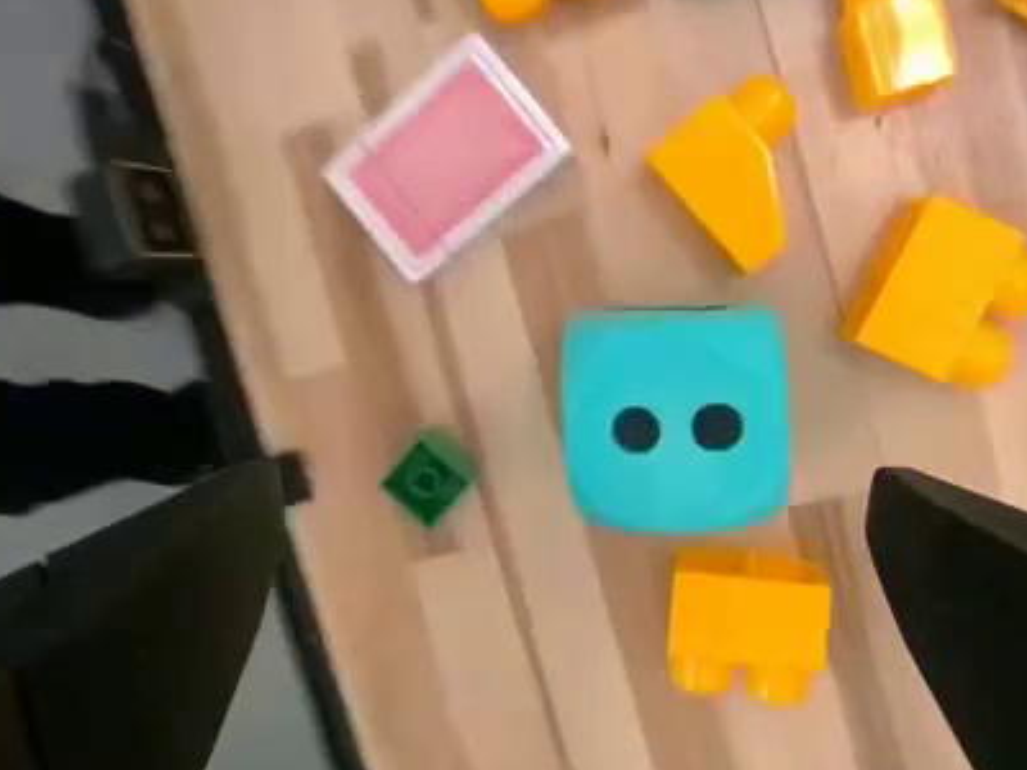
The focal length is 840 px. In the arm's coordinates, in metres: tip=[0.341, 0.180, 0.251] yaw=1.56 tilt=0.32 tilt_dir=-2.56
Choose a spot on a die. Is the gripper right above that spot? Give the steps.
Die: at (673, 414)
Spot straight below the gripper: (631, 360)
Offset right in the picture ≈ 0.015 m
Offset up in the picture ≈ -0.019 m
Picture right, in the arm's axes = (cos(yaw), sin(yaw)) = (cos(1.56), sin(1.56)) = (0.011, 1.000)
Picture up, in the arm's axes = (-sin(yaw), cos(yaw)) = (-1.000, 0.011)
Move = offset right × picture right + offset up × picture up = 0.015 × (0.011, 1.000) + (-0.019) × (-1.000, 0.011) = (0.019, 0.015) m
Goal = tip + move = (0.341, 0.180) + (0.019, 0.015) = (0.360, 0.195) m
Distance to move = √(0.019² + 0.015²) = 0.024 m
Lined up (within 0.02 m)? 0.024 ≥ 0.02, so no
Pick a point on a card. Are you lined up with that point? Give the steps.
Card: at (445, 155)
Spot straight below the gripper: (631, 360)
Offset right in the picture ≈ -0.083 m
Offset up in the picture ≈ 0.082 m
Picture right, in the arm's axes = (cos(yaw), sin(yaw)) = (cos(1.56), sin(1.56)) = (0.011, 1.000)
Picture up, in the arm's axes = (-sin(yaw), cos(yaw)) = (-1.000, 0.011)
Move = offset right × picture right + offset up × picture up = -0.083 × (0.011, 1.000) + 0.082 × (-1.000, 0.011) = (-0.083, -0.082) m
Goal = tip + move = (0.341, 0.180) + (-0.083, -0.082) = (0.258, 0.098) m
Distance to move = √((-0.083)² + (-0.082)²) = 0.117 m
Lined up (within 0.02 m)? 0.117 ≥ 0.02, so no
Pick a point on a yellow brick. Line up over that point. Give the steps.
Yellow brick: at (750, 622)
Spot straight below the gripper: (631, 360)
Offset right in the picture ≈ 0.049 m
Offset up in the picture ≈ -0.112 m
Picture right, in the arm's axes = (cos(yaw), sin(yaw)) = (cos(1.56), sin(1.56)) = (0.011, 1.000)
Picture up, in the arm's axes = (-sin(yaw), cos(yaw)) = (-1.000, 0.011)
Move = offset right × picture right + offset up × picture up = 0.049 × (0.011, 1.000) + (-0.112) × (-1.000, 0.011) = (0.113, 0.048) m
Goal = tip + move = (0.341, 0.180) + (0.113, 0.048) = (0.454, 0.228) m
Distance to move = √(0.113² + 0.048²) = 0.123 m
Already lined up (within 0.02 m)? 0.123 ≥ 0.02, so no
